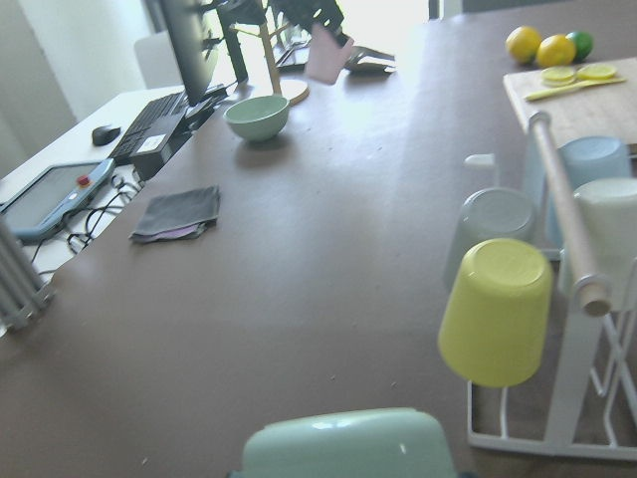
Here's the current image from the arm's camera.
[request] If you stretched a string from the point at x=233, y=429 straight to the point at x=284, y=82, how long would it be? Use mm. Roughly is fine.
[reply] ~941 mm
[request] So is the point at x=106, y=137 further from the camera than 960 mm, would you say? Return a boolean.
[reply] true
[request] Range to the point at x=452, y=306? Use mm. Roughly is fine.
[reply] ~335 mm
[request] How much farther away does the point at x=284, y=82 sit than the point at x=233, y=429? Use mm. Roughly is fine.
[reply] ~741 mm
